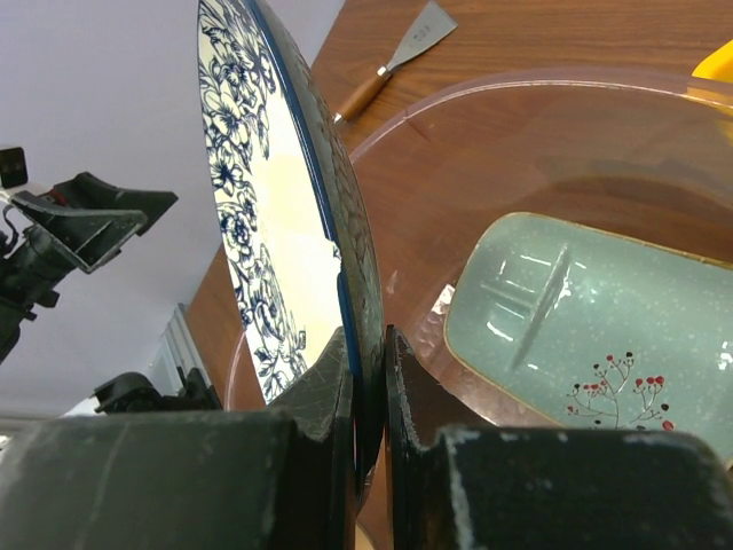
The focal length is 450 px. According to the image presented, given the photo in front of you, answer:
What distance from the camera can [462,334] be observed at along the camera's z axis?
361 mm

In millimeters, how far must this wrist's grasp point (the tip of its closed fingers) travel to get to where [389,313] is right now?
327

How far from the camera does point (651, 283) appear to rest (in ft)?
0.91

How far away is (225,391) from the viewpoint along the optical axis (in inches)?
27.38

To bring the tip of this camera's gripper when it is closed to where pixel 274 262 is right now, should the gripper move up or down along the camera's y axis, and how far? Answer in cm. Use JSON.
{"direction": "up", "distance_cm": 2.8}

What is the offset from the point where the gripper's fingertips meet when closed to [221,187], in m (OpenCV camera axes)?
(-0.086, -0.072, 0.106)

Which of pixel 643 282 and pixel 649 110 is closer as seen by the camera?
pixel 649 110

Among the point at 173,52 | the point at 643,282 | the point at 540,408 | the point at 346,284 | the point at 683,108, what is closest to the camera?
the point at 346,284

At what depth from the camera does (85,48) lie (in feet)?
2.16

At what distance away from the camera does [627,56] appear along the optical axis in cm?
37.4

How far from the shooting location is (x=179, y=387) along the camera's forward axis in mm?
794

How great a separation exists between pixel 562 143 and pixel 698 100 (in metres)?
0.10

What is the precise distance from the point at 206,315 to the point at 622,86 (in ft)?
2.50

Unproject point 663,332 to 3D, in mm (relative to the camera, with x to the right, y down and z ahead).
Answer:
(175, 31, 270)

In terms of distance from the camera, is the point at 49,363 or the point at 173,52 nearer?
the point at 173,52

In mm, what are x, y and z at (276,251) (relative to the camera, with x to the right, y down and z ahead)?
(-50, -16, 230)

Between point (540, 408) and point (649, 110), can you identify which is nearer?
point (649, 110)

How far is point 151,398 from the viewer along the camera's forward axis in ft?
2.05

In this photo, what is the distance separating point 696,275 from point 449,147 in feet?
0.56

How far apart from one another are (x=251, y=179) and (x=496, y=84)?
0.14m

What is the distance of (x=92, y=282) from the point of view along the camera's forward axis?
809mm

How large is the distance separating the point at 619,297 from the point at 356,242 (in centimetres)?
24.8

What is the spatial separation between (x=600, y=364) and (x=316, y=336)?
192 millimetres

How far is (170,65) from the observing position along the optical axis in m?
0.72

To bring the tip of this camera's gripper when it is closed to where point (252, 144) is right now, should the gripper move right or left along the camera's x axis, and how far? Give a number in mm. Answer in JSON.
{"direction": "left", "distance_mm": 57}

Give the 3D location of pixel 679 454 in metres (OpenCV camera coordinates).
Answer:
(0.022, 0.012, 0.032)

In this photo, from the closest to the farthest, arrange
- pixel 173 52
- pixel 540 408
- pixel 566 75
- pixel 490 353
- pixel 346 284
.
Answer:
1. pixel 346 284
2. pixel 566 75
3. pixel 540 408
4. pixel 490 353
5. pixel 173 52
